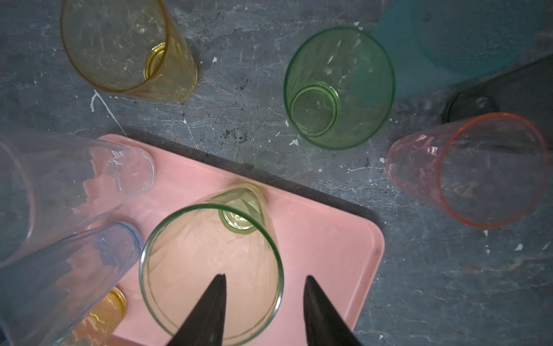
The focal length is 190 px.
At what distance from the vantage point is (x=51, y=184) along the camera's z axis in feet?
0.387

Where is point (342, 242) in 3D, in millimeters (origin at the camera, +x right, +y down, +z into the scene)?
(101, 85, 250)

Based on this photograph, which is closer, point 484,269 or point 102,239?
point 102,239

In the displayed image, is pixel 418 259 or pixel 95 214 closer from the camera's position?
pixel 95 214

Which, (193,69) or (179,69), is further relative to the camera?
(193,69)

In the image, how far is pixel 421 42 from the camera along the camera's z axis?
12.0 centimetres

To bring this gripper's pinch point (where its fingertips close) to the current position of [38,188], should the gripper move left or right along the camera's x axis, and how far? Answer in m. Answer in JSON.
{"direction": "left", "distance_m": 0.128}

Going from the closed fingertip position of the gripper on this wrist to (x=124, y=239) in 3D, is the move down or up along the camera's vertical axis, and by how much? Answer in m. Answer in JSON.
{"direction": "down", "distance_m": 0.025}

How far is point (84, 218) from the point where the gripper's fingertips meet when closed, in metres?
0.148

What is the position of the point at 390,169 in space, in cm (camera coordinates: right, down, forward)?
(14.9, -0.4, 22.7)

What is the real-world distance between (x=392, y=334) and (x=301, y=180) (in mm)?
240

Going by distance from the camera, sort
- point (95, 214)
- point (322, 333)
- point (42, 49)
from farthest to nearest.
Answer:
point (42, 49), point (95, 214), point (322, 333)

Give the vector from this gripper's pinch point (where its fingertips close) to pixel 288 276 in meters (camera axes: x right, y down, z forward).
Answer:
(0.033, 0.080, 0.164)

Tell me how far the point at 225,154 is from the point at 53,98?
22.6 centimetres

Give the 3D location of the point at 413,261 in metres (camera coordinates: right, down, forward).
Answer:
(0.197, 0.108, 0.254)

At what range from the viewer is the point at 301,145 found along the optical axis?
0.241 m

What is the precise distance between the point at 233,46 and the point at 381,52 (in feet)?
0.531

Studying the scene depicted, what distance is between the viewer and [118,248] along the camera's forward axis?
22.3 centimetres

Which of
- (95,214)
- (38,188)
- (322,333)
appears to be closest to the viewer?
(322,333)

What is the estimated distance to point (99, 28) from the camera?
6.40 inches

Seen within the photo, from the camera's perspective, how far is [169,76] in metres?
0.164

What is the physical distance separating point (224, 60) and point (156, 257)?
208 mm

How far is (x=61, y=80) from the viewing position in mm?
241

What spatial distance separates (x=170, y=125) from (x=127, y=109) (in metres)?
0.057

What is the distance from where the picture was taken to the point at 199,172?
0.803ft

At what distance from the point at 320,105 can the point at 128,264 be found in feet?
0.959

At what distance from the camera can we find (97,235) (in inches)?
8.24
